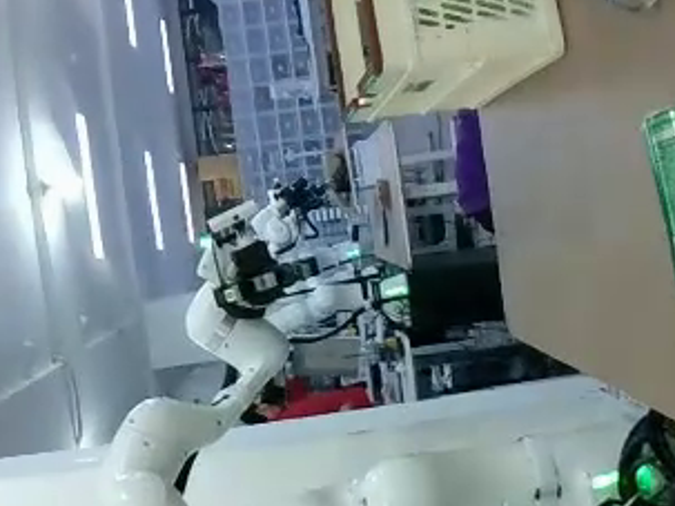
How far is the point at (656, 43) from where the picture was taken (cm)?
~61.2 cm

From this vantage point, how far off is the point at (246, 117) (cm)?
~757.6 cm

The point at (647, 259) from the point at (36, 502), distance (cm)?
~175.0 cm

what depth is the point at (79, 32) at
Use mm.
~5405 mm

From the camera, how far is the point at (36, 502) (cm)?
~192.3 cm

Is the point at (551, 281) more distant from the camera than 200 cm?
nope

